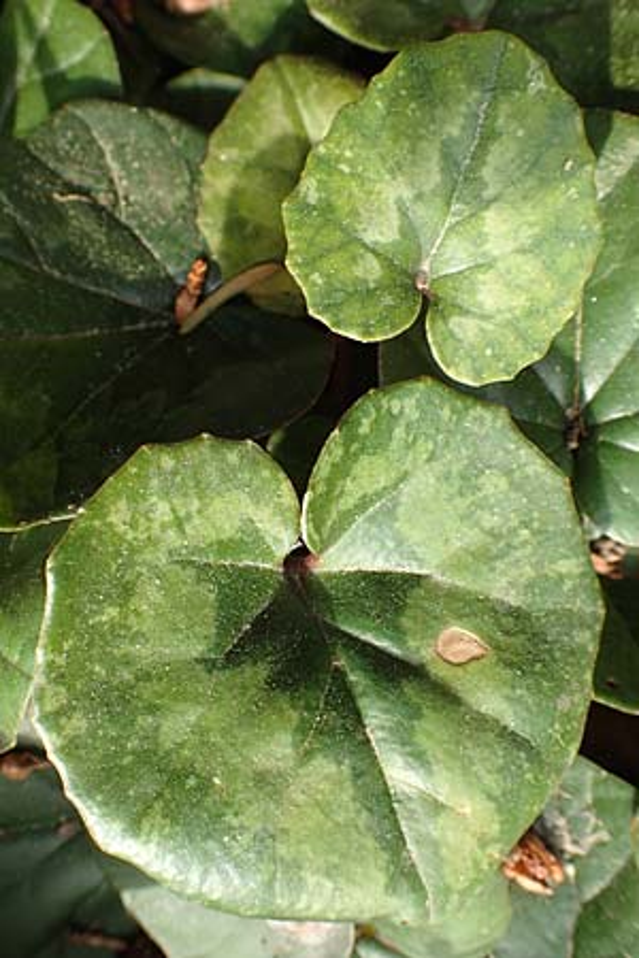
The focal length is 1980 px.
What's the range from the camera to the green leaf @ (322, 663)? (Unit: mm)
Roughly 241 mm.
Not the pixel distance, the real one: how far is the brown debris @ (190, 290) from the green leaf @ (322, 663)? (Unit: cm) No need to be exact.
Roughly 6 cm.
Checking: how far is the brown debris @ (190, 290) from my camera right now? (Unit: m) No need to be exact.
Roughly 0.28 m.
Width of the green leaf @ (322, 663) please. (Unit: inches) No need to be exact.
Roughly 3 in.
